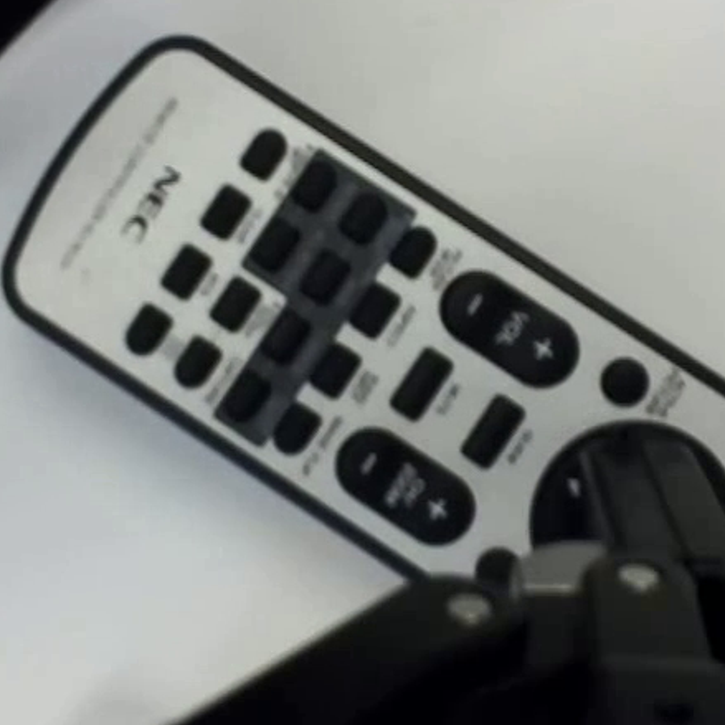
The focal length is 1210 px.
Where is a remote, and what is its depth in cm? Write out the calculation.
Pixel: (385, 364)
Opposite edges: (395, 564), (576, 286)
Apparent span = √((576 - 395)² + (564 - 286)²) = 332 px
Actual span ≈ 5.2 cm
Depth = focal length × actual span / apparent span = 1210 × 5.2 / 332 = 19.0 cm
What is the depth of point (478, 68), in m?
0.199
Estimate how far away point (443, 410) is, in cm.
18.7
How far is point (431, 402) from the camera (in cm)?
18.7
